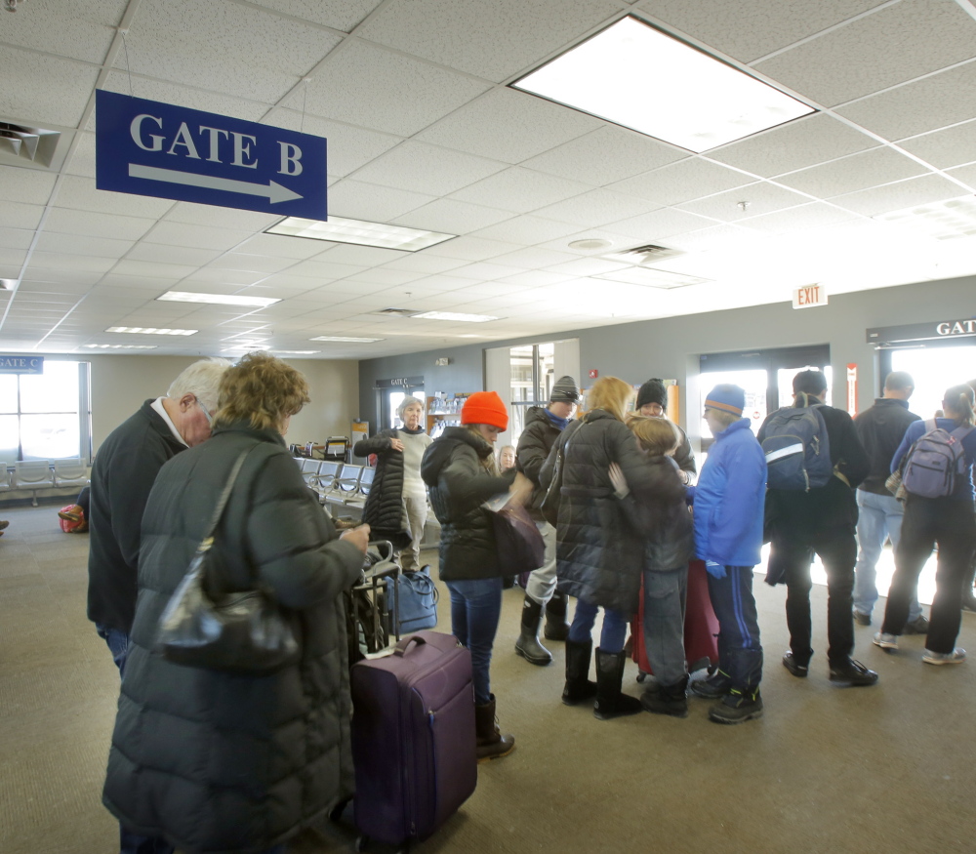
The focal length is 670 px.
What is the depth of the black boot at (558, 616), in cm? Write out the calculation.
Endpoints: (558, 591), (554, 641)
Actual span ~ 30.1 cm
Span in the image = sqrt((558 - 554)**2 + (641 - 591)**2) = 50 px
Distance from the camera = focal length * actual span / span in the image = 670 * 30.1 / 50 = 403.3 cm
